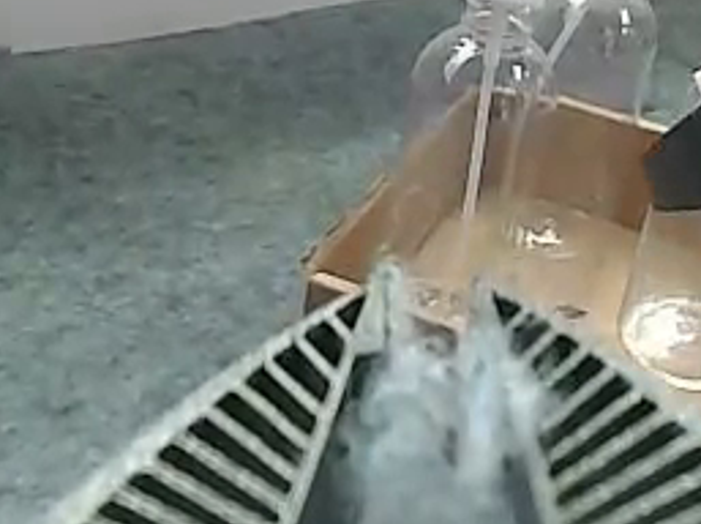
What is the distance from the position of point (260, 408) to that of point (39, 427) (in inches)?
8.94

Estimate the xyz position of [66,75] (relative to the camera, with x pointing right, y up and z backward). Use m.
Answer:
(-0.113, 0.075, -0.496)

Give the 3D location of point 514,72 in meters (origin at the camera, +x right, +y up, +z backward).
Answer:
(0.045, 0.052, -0.333)

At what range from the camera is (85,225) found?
0.411m

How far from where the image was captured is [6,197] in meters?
0.420

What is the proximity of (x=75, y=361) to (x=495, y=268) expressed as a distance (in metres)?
0.139

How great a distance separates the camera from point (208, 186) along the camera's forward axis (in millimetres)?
439

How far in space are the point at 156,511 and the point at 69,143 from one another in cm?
36.4

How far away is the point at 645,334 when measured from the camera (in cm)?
38.6

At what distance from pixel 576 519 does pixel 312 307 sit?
229 millimetres

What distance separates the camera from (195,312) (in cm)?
37.9

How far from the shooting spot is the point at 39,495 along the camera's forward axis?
0.312m

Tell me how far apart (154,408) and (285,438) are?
0.232 meters

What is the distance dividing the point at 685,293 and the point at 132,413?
179 millimetres

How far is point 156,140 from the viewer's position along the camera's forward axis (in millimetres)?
462

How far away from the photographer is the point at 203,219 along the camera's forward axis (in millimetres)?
423

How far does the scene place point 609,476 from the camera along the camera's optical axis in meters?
0.104

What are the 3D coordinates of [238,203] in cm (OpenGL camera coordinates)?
(-3.9, 2.1, -43.3)
